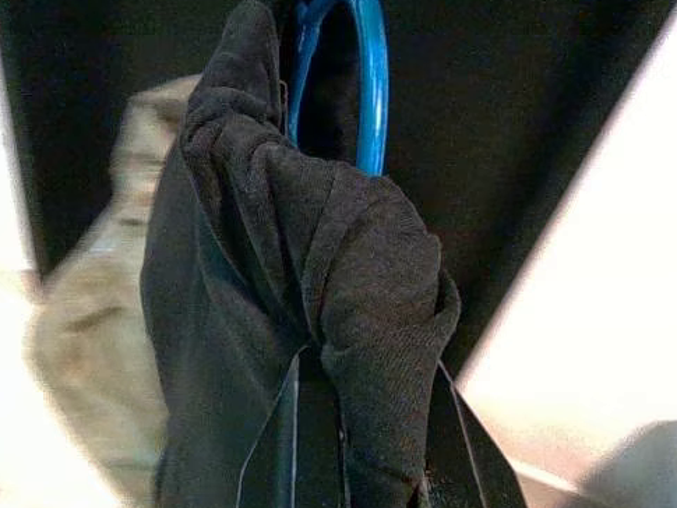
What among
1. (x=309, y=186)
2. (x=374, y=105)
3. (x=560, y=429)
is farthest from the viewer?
(x=560, y=429)

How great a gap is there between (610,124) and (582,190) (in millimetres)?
89

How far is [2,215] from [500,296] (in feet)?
2.672

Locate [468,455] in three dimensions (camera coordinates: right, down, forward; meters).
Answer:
(0.016, 0.025, 0.070)

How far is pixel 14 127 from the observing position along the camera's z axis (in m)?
0.821

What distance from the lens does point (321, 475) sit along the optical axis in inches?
2.54

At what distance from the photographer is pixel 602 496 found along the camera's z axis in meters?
0.964

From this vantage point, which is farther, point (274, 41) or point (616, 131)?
point (616, 131)

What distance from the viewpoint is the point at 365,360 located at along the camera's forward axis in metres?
0.073

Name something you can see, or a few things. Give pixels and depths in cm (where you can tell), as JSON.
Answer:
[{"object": "black garment", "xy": [284, 309], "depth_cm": 10.1}, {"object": "blue hanger", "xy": [374, 78]}]

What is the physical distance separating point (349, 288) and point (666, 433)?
94.8 centimetres

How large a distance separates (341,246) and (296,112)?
9.9cm

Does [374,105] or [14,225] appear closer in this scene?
[374,105]

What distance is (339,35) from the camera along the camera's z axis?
16.9cm

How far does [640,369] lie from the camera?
2.709ft

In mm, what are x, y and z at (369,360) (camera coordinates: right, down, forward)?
(4, 14, 73)

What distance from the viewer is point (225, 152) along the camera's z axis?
0.110 meters

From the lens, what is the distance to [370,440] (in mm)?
68
